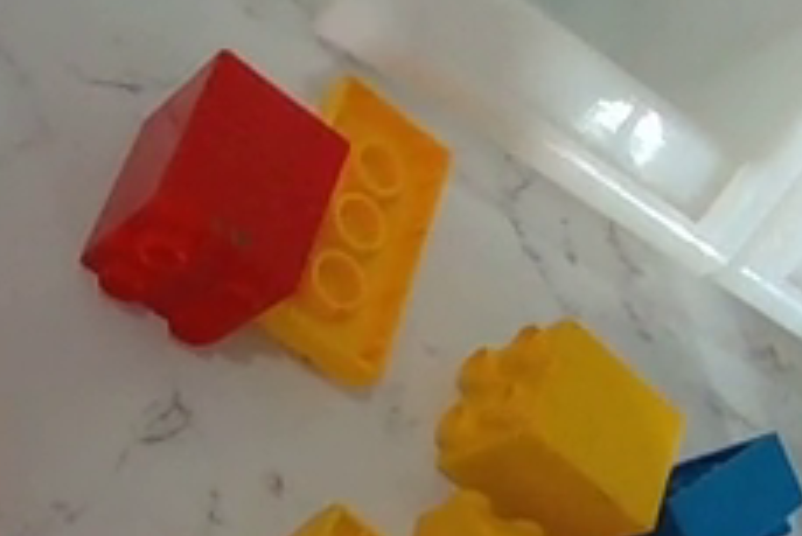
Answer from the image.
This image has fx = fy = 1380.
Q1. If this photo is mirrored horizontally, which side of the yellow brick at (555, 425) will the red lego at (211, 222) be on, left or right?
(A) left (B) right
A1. (B)

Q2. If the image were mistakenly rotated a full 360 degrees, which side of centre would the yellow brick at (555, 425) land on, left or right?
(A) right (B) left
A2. (A)

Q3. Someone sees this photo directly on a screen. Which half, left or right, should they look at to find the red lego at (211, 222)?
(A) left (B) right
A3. (A)

